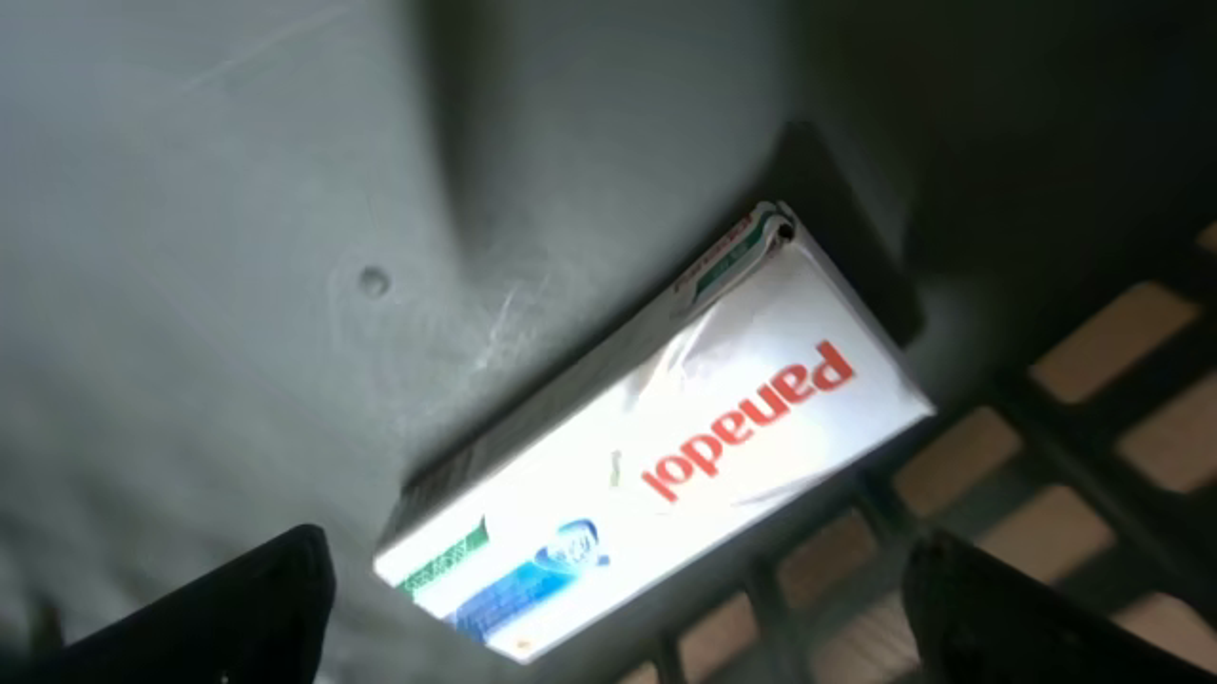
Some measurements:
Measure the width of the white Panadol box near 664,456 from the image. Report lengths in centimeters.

approximately 5 cm

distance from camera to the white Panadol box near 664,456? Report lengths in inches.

approximately 5 in

